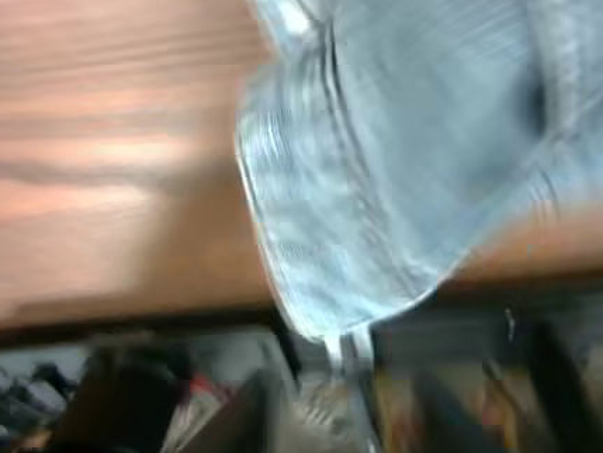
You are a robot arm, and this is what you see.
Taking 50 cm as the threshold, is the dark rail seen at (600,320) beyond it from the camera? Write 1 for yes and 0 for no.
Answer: 0
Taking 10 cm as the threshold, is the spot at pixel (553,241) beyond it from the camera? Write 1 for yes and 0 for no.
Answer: 1
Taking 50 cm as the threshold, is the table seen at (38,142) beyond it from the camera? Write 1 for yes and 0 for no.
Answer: 0
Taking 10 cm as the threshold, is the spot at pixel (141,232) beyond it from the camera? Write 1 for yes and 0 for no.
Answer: 1
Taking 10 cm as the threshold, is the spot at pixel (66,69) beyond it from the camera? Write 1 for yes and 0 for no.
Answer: 1
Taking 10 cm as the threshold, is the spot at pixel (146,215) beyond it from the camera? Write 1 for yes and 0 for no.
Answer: 1
